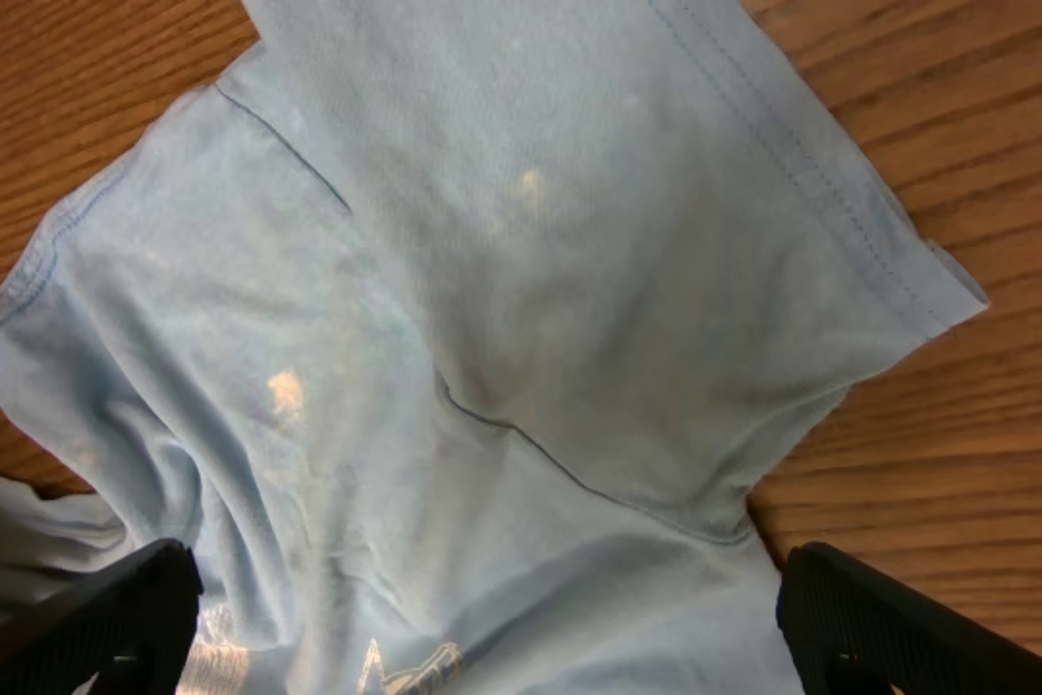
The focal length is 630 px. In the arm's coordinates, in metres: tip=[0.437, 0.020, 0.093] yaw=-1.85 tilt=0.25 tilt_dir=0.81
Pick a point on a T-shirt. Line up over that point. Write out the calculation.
T-shirt: at (423, 336)
Going straight down, the gripper lands at: (564, 363)
Offset right in the picture ~ -0.044 m
Offset up in the picture ~ 0.005 m
Picture right, in the arm's axes = (cos(yaw), sin(yaw)) = (cos(-1.85), sin(-1.85)) = (-0.276, -0.961)
Picture up, in the arm's axes = (-sin(yaw), cos(yaw)) = (0.961, -0.276)
Move = offset right * picture right + offset up * picture up = -0.044 * (-0.276, -0.961) + 0.005 * (0.961, -0.276) = (0.017, 0.041) m
Goal = tip + move = (0.437, 0.020) + (0.017, 0.041) = (0.454, 0.061) m
Length of the move = sqrt(0.017**2 + 0.041**2) = 0.044 m
Lined up already (within 0.02 m)? 0.044 >= 0.02, so no
